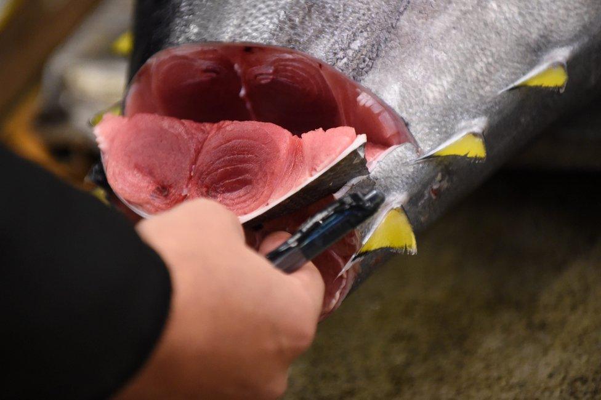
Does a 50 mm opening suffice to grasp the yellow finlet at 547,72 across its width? Yes
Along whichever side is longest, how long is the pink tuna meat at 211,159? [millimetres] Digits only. 181
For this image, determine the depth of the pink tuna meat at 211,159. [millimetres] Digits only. 754
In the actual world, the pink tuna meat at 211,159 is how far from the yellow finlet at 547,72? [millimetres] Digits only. 277
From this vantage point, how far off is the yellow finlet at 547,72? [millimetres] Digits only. 816
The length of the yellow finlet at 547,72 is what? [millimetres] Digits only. 68
